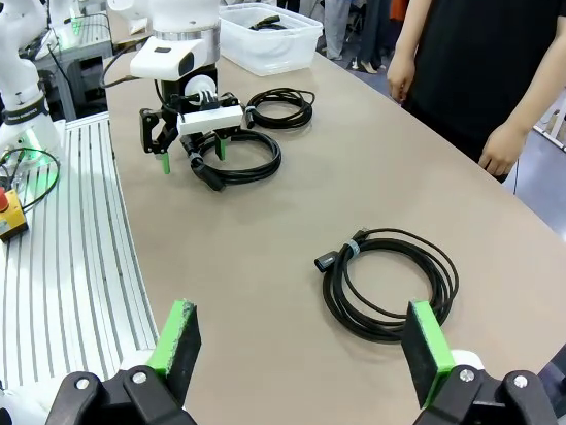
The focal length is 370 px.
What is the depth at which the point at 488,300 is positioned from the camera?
0.41 m

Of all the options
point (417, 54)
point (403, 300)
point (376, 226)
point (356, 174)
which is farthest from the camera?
point (417, 54)

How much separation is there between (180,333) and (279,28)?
1.01m

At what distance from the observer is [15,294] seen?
21.36 inches

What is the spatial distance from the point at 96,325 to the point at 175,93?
1.230 feet

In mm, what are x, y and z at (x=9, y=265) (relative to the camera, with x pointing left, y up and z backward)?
(538, -103, -588)

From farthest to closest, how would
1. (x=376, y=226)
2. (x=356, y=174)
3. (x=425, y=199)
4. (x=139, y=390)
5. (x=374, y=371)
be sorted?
1. (x=356, y=174)
2. (x=425, y=199)
3. (x=376, y=226)
4. (x=374, y=371)
5. (x=139, y=390)

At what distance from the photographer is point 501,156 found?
66.5cm

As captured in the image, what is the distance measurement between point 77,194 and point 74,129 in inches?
12.86

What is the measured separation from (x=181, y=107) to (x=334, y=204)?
9.86 inches

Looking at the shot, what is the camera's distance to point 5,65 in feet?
2.12

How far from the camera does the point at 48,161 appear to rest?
82.1 cm

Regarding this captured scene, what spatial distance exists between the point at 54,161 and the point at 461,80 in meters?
1.01

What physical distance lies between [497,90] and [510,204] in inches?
12.09

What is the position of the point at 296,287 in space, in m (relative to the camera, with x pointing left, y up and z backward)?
(-0.015, -0.086, -0.422)

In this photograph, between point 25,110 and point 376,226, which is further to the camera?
point 25,110

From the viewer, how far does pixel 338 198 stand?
0.54 metres

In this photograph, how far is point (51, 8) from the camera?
143.1 centimetres

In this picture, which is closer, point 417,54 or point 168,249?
point 168,249

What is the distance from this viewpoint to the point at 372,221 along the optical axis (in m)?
0.51

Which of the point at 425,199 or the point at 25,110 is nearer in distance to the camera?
the point at 425,199

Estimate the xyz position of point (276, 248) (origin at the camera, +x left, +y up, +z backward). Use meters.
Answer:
(0.008, -0.044, -0.465)

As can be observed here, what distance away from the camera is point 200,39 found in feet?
1.34
